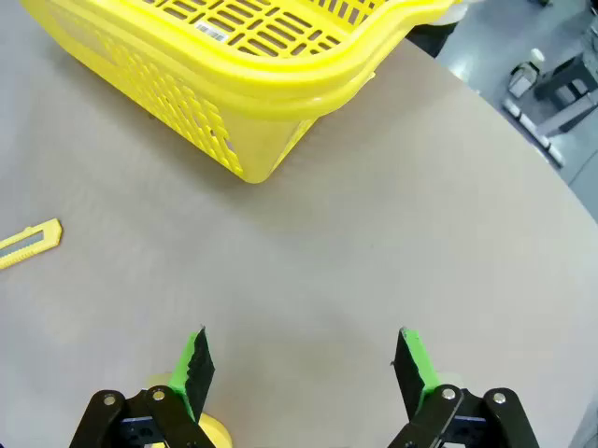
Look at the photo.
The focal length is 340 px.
farther from viewpoint point (382,413) vs point (543,141)	point (543,141)
point (508,313) depth (from camera) (meters)	0.271
point (440,173) camera range (meters)	0.287
point (8,245) distance to camera (meters)	0.220
point (38,396) camera range (meters)	0.203
point (142,153) camera range (meters)	0.256
spatial distance point (38,396) to point (543,141) (meters)	2.015
